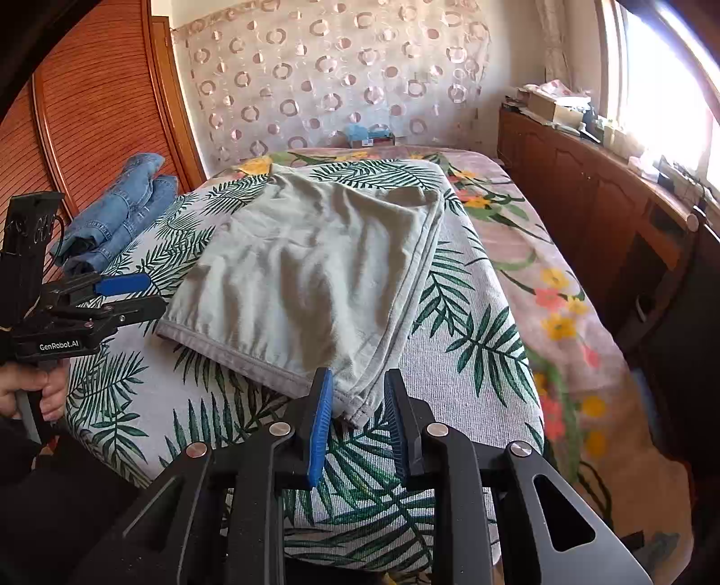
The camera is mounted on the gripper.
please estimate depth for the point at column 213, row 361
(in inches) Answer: approx. 7.0 inches
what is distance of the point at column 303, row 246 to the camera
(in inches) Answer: approx. 9.7 inches
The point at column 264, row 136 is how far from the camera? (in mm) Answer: approx. 1769 millimetres
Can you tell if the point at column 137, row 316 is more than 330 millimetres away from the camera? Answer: nope
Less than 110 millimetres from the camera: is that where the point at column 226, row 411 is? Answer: nope
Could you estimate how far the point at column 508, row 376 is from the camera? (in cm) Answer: approx. 14.6 centimetres
